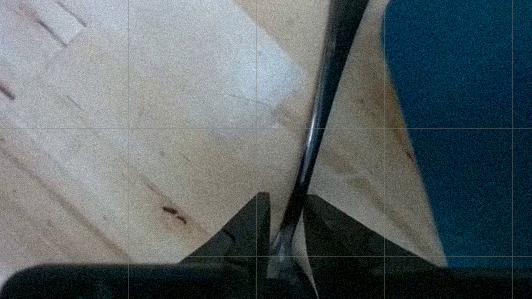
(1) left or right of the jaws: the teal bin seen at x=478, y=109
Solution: right
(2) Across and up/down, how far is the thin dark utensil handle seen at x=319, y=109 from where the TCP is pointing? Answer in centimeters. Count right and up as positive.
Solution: +1.2, +3.3
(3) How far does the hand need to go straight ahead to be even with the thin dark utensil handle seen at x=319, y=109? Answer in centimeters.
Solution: 1.6
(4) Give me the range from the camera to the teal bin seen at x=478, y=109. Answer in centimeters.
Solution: 11.5
